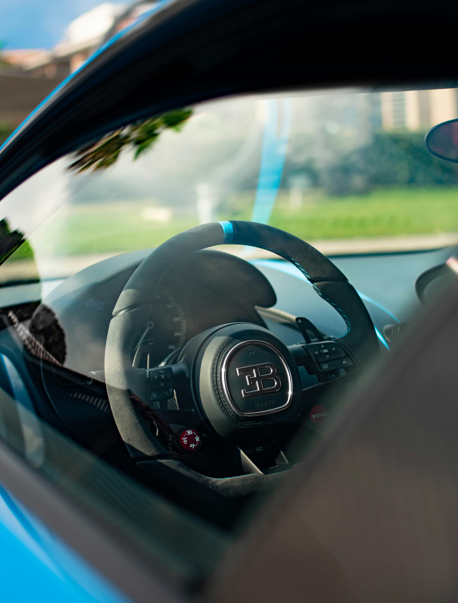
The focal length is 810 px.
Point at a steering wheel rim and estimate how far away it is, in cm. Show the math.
Position in the image: (179, 249)
Opposite edges: (105, 358), (331, 262)
Apparent span = √((331 - 105)² + (358 - 262)²) = 246 px
Physical span ≈ 32.6 cm
Depth = focal length · physical span / apparent span = 810 · 32.6 / 246 = 107.3 cm
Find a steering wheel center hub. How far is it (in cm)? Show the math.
Position in the image: (246, 382)
Opposite edges: (222, 325), (270, 436)
Apparent span = √((270 - 222)² + (436 - 325)²) = 121 px
Physical span ≈ 15.4 cm
Depth = focal length · physical span / apparent span = 810 · 15.4 / 121 = 103.1 cm
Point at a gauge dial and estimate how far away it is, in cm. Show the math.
Position in the image: (164, 328)
Opposite edges: (154, 365), (171, 296)
Apparent span = √((171 - 154)² + (365 - 296)²) = 71 px
Physical span ≈ 9.9 cm
Depth = focal length · physical span / apparent span = 810 · 9.9 / 71 = 112.9 cm
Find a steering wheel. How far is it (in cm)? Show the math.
Position in the image: (225, 360)
Opposite edges: (117, 426), (348, 283)
Apparent span = √((348 - 117)² + (426 - 283)²) = 272 px
Physical span ≈ 34.9 cm
Depth = focal length · physical span / apparent span = 810 · 34.9 / 272 = 103.9 cm
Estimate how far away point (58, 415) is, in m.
1.026
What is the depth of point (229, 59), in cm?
85.6
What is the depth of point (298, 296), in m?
1.303
